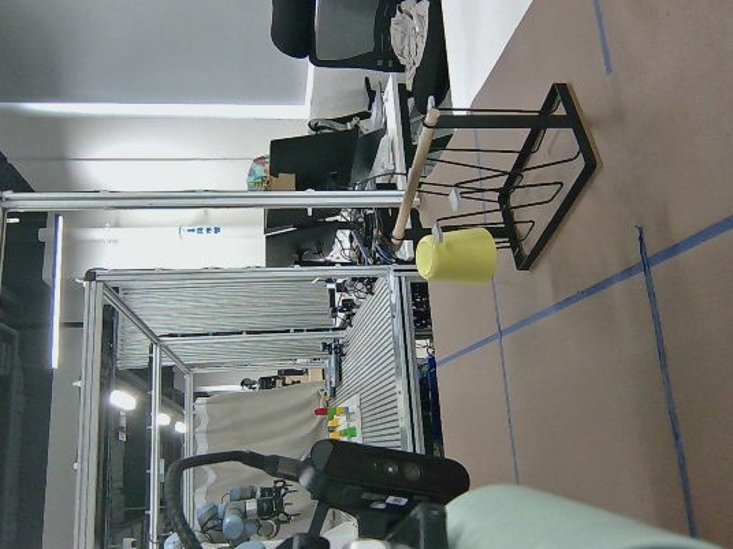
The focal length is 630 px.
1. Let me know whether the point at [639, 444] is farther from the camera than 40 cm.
Yes
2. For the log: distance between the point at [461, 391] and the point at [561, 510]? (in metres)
1.05 m
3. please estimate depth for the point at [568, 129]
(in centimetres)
75 cm
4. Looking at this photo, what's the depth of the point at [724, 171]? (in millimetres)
500 mm
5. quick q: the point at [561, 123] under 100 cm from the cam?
Yes
